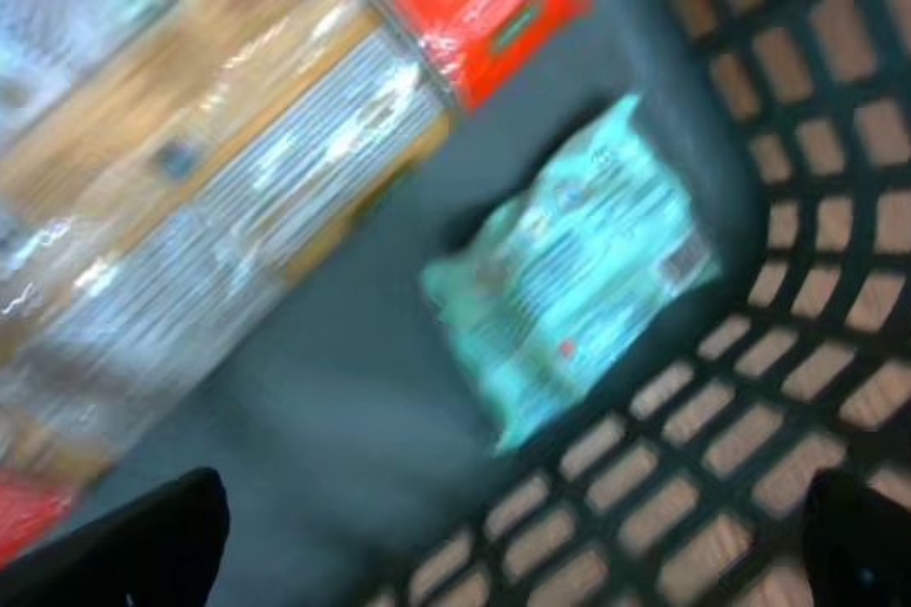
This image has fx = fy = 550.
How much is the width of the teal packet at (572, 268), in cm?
about 7.1 centimeters
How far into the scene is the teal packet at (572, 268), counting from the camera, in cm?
about 20.4 centimeters
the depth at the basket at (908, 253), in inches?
about 7.0 inches
